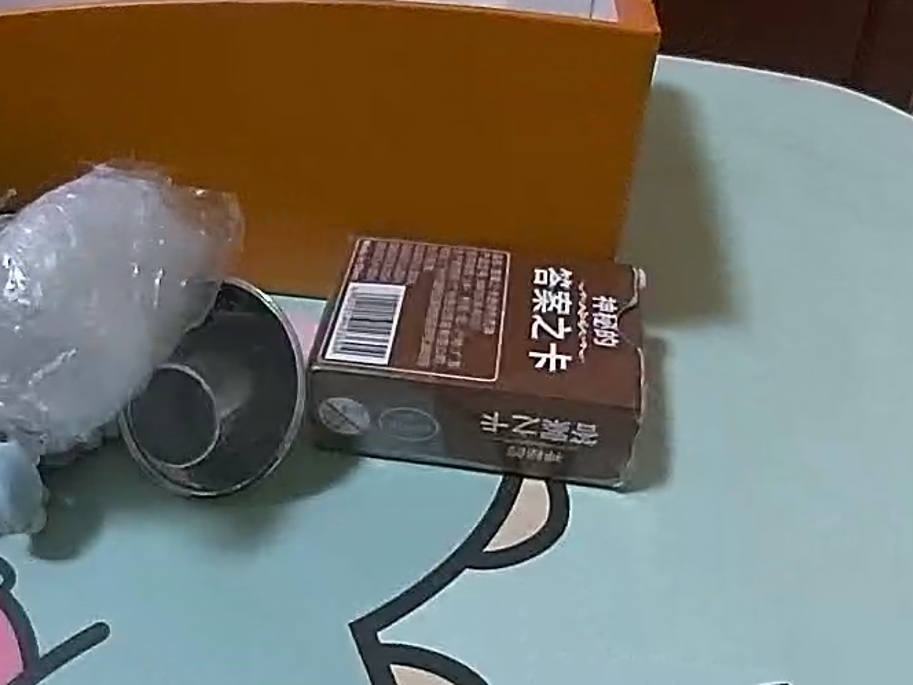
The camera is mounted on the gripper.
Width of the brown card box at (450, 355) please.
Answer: Around 5.3 centimetres across.
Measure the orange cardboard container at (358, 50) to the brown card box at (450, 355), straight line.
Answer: 5.3 centimetres or so.
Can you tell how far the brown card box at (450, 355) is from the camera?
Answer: Its depth is about 13.5 centimetres.
